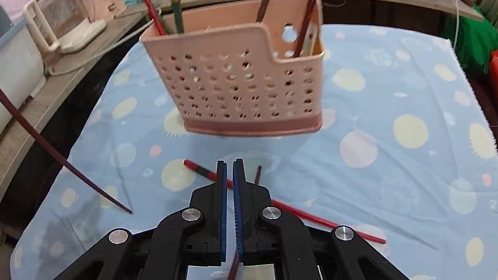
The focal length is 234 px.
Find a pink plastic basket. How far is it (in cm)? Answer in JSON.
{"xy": [235, 80], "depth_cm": 23.4}
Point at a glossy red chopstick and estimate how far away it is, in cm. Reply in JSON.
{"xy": [321, 221], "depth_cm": 19.4}
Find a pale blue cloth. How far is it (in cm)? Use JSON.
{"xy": [396, 178], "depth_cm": 19.6}
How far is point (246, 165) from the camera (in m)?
0.260
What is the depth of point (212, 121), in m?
0.294
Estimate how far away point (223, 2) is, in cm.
62.1
